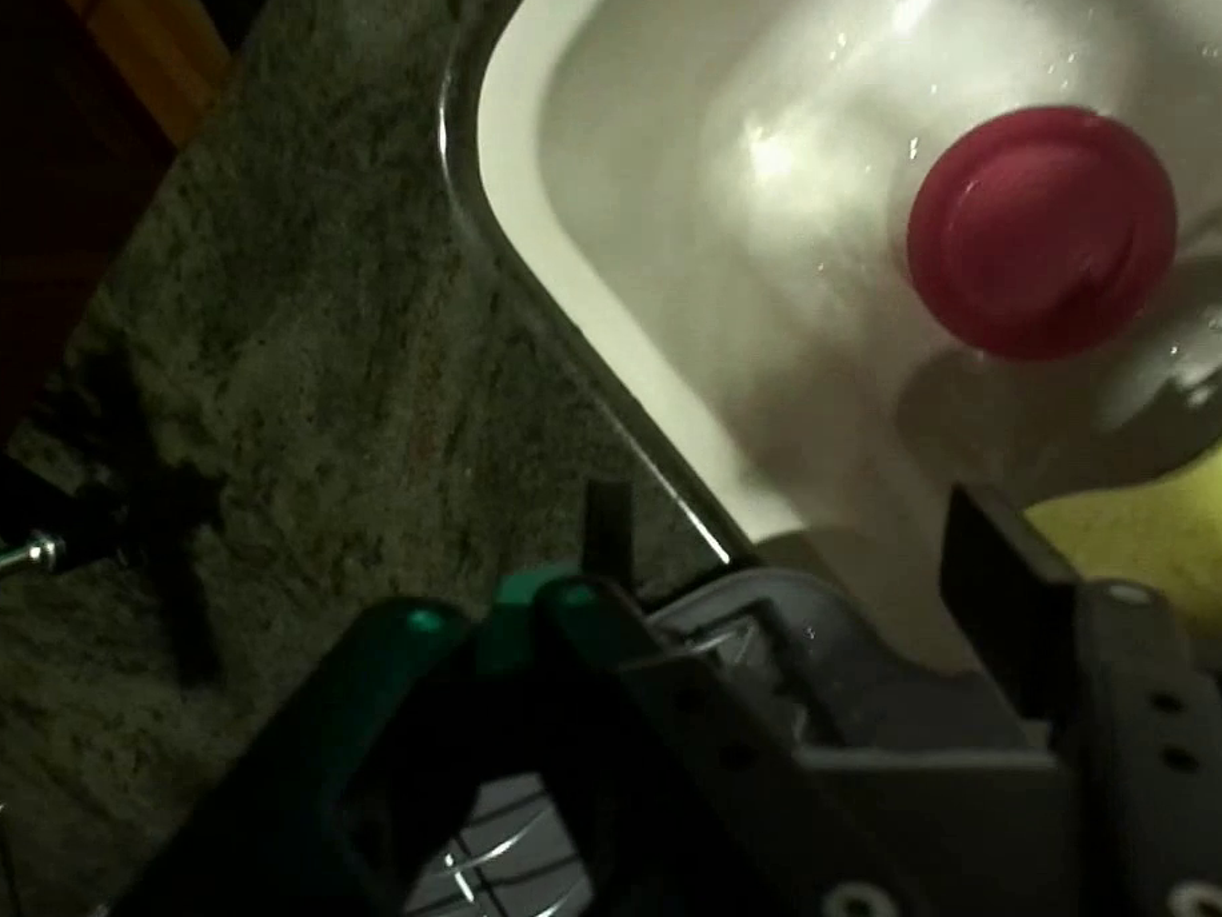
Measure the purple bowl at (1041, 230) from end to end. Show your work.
Real size ≈ 12.5 cm
Endpoints: (954, 144), (1130, 320)
Size in the image = sqrt((1130 - 954)^2 + (320 - 144)^2) = 249 px
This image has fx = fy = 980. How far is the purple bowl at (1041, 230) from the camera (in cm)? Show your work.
Depth = focal length * real size / size in the image = 980 * 12.5 / 249 = 49.2 cm
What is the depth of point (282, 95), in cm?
44.2
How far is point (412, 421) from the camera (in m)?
0.451
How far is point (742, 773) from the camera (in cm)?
8.5
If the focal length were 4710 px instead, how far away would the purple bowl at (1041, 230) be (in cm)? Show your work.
Depth = focal length * real size / size in the image = 4710 * 12.5 / 249 = 236.4 cm
